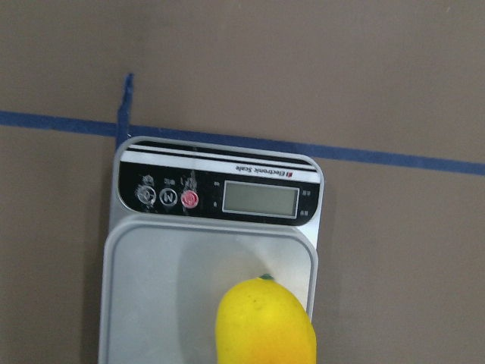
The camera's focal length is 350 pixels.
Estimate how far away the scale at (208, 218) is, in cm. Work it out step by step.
True size ≈ 14.3 cm
Edges: (104, 248), (317, 266)
Apparent size = √((317 − 104)² + (266 − 248)²) = 214 px
Distance from the camera = focal length × true size / apparent size = 350 × 14.3 / 214 = 23.4 cm
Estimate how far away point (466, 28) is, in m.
0.283
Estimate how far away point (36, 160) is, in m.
0.252
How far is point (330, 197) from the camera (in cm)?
27.9
